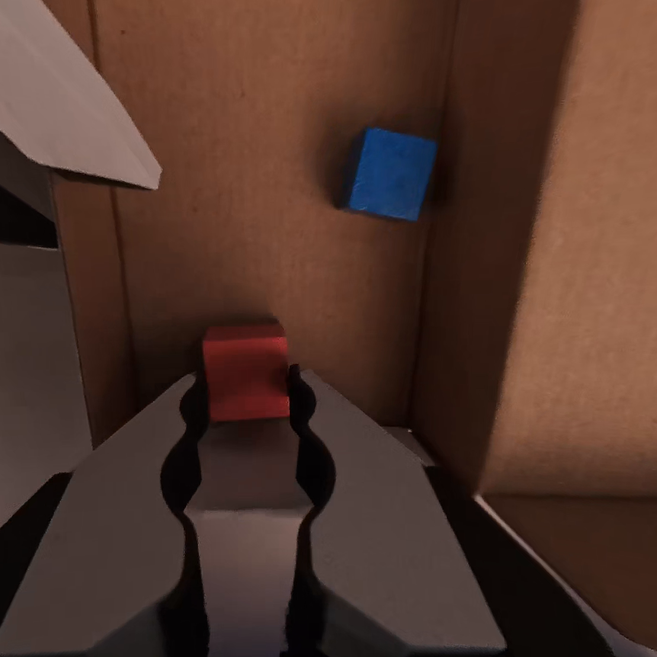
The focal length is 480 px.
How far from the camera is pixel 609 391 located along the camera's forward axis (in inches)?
5.10

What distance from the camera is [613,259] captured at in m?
0.123

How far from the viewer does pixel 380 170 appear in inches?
5.59

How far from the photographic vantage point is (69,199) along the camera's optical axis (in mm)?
108

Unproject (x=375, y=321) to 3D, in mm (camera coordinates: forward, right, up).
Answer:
(171, 14, 0)

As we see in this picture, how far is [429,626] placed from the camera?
2.46 inches

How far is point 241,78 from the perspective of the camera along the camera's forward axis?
151 millimetres

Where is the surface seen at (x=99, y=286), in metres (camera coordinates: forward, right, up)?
(0.127, -0.064, 0.011)

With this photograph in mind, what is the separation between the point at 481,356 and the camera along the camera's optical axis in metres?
0.136

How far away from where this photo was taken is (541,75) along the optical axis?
0.120 metres

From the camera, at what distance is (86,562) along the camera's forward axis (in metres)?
0.065
